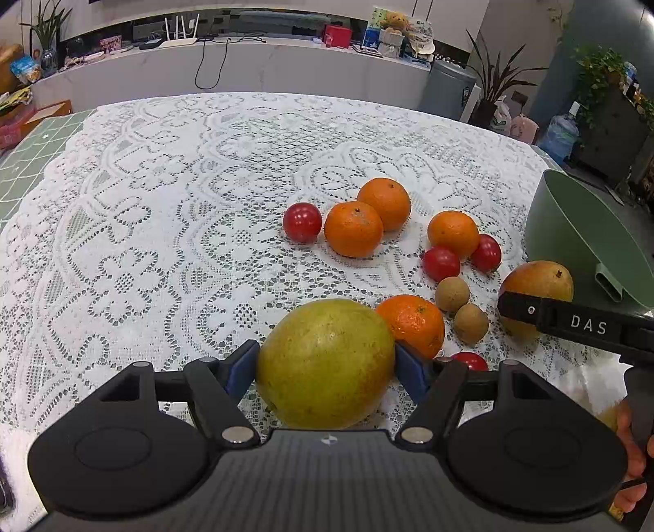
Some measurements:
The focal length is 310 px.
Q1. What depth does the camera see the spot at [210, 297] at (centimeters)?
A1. 19.4 centimeters

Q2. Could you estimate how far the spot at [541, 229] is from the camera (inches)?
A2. 9.3 inches

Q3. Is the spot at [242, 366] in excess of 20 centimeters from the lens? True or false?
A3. false

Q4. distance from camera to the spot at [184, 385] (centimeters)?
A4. 8.6 centimeters

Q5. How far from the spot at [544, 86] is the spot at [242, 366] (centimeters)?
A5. 284.8 centimeters

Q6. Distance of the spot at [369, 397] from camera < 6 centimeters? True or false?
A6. false

